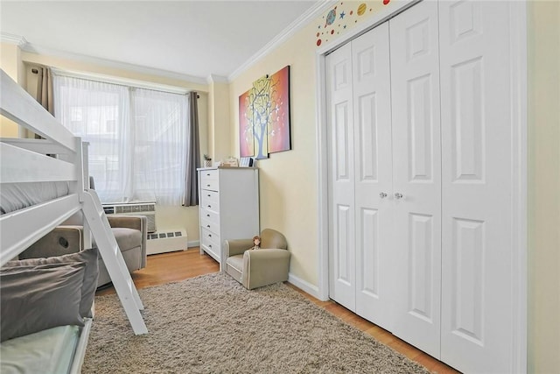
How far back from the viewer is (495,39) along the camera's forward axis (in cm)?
127

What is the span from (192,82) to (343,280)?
133 inches

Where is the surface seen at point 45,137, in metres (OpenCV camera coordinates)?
(-0.84, -0.18, 1.00)

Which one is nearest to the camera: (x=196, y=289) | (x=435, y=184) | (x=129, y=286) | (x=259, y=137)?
(x=435, y=184)

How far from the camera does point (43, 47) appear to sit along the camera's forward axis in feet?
9.89

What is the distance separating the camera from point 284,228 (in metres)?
2.81

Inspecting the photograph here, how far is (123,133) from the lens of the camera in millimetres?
3641

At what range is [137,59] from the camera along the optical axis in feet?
11.0

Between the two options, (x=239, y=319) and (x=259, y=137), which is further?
(x=259, y=137)

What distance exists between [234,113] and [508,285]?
3423mm

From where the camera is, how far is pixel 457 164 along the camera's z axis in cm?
144

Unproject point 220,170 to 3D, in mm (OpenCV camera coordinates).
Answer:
(-639, -180, 3002)

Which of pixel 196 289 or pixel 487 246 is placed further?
pixel 196 289

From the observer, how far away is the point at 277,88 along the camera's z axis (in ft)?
9.25

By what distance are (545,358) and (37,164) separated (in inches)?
81.0

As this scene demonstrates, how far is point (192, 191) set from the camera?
4016 millimetres

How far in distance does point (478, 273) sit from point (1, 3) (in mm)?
3861

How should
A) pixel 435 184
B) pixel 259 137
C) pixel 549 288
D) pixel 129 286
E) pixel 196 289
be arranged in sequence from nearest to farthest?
pixel 549 288
pixel 435 184
pixel 129 286
pixel 196 289
pixel 259 137

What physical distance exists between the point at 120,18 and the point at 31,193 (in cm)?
220

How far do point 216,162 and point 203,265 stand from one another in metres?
1.42

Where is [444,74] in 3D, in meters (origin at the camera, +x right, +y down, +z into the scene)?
(0.87, -0.59, 1.47)

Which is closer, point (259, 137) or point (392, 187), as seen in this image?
point (392, 187)

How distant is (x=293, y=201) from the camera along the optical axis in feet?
8.81
